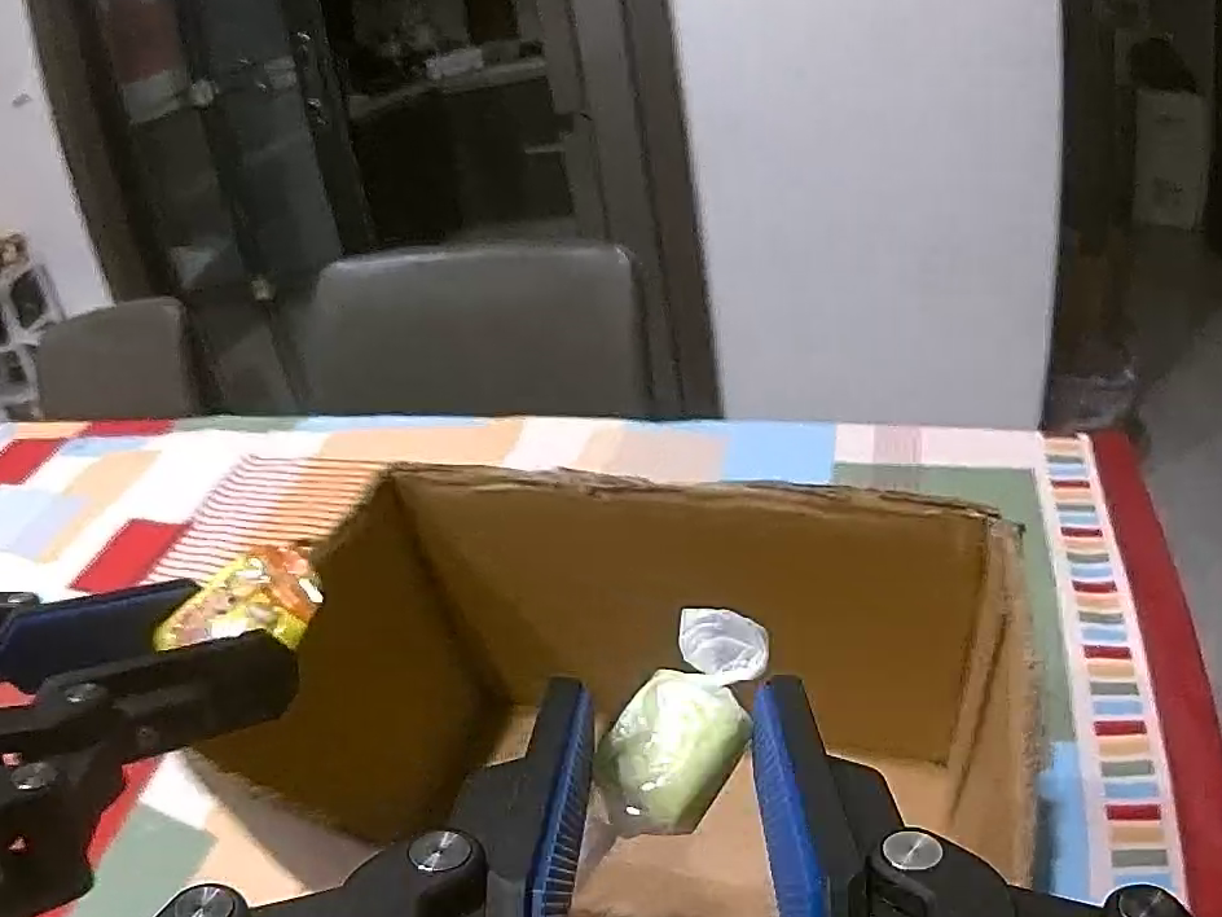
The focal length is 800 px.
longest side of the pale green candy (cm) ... 4.2
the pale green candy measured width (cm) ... 2.0
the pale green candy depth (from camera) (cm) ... 11.7
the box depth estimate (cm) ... 27.3
